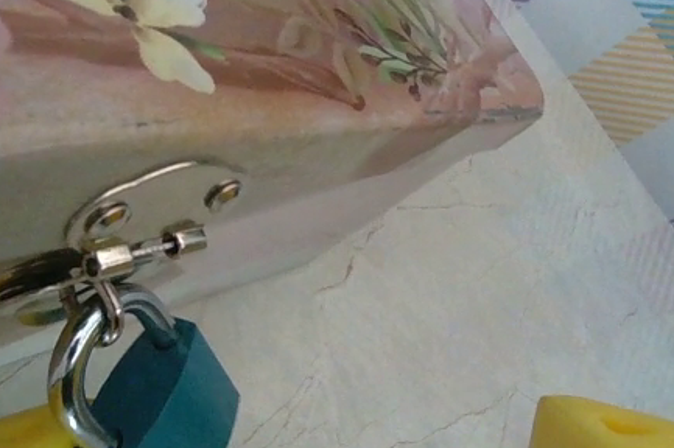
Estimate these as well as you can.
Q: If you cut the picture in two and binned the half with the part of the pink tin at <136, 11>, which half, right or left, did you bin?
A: left
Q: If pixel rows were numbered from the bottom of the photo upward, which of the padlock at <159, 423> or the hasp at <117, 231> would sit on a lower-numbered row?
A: the padlock
